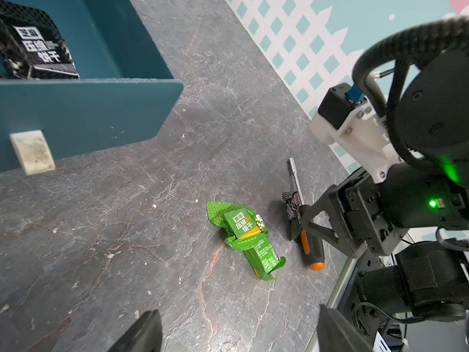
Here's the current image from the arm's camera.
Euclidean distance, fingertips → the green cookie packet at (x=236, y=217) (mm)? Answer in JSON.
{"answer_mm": 185}
